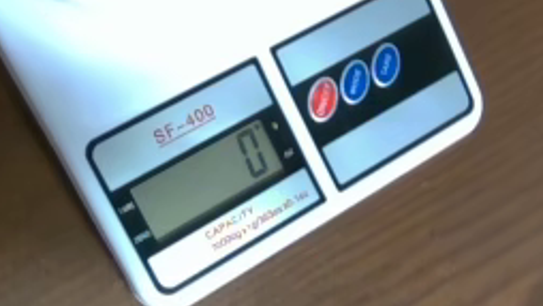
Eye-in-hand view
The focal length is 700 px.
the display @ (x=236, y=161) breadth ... 1.8 cm
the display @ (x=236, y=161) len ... 5.0 cm
